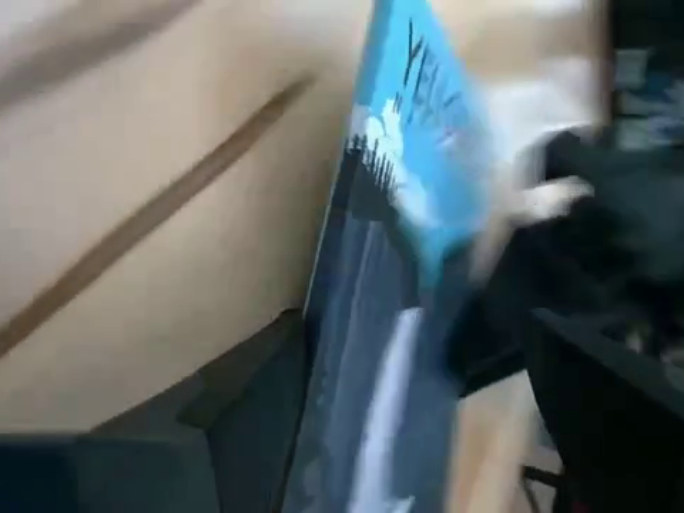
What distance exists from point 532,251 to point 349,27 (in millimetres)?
102

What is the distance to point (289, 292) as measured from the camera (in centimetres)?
13.4

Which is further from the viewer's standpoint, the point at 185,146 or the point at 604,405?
the point at 185,146

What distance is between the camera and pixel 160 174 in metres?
0.099

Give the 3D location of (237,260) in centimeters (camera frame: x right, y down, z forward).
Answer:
(-2.6, 0.1, 11.8)

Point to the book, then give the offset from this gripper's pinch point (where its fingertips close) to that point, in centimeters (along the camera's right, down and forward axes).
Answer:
(403,185), offset (-0.2, -3.6, 0.9)

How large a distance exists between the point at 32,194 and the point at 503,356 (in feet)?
0.467

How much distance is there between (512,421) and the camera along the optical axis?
14.49 inches

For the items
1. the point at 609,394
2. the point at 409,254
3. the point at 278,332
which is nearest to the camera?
the point at 609,394

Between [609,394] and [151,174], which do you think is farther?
[151,174]

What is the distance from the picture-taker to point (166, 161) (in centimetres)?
9.9

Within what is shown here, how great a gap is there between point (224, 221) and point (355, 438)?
0.062 m

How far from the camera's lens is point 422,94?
119 mm

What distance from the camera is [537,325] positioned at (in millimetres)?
97

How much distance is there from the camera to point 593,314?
6.35 inches

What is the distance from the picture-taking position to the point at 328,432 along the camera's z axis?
104mm

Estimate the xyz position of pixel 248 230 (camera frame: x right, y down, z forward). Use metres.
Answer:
(-0.023, -0.007, 0.120)

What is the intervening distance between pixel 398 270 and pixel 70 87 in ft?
0.260
